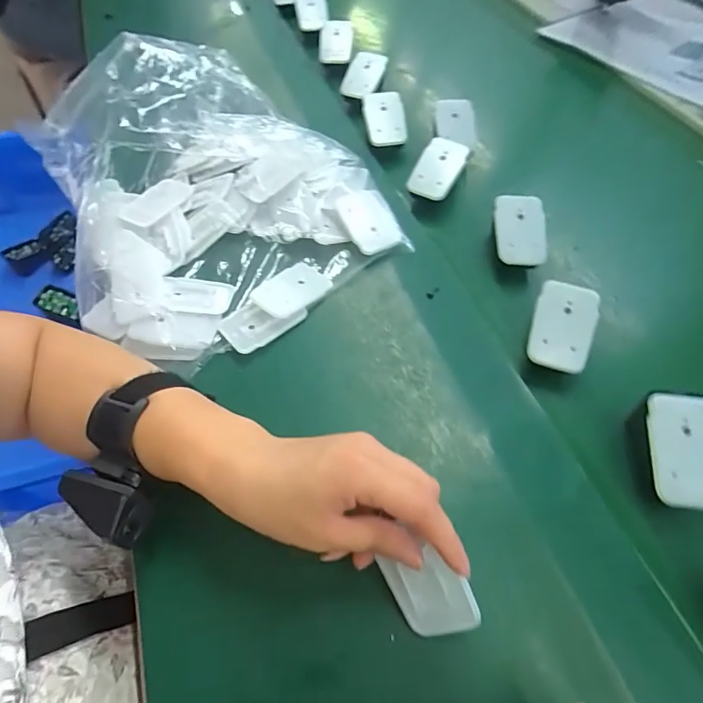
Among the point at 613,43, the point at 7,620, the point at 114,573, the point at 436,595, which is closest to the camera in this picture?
the point at 7,620

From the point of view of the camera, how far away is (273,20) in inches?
25.19

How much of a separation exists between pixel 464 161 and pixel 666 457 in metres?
0.31

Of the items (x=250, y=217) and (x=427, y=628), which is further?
(x=250, y=217)

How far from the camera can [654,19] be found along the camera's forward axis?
65.1 centimetres

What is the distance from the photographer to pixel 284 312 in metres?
0.37

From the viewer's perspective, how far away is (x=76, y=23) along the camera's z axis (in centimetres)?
97.1

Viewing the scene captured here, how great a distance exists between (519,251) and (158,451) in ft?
1.06

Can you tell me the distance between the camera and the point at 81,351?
0.29 metres

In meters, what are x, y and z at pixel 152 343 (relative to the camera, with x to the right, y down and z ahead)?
(-0.160, -0.007, 0.351)

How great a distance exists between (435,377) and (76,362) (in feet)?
0.83

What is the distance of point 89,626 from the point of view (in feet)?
0.95

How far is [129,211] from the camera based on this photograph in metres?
0.42

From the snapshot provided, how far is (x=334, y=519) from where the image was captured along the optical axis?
22.2cm

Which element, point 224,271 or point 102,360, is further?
point 224,271

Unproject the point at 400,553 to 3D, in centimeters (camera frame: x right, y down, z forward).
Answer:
(2.6, 10.7, 23.2)

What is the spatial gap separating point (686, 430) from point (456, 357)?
157 millimetres

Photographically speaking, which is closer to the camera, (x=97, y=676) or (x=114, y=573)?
(x=97, y=676)

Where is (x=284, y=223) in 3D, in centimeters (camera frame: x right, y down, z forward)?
(-6.1, -11.6, 39.8)

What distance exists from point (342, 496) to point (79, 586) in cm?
23.7

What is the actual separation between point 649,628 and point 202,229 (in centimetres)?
45.0

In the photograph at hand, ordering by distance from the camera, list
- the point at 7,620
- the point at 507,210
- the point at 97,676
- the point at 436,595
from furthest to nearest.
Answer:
the point at 507,210 > the point at 97,676 > the point at 436,595 > the point at 7,620

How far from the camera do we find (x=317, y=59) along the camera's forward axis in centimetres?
60.7
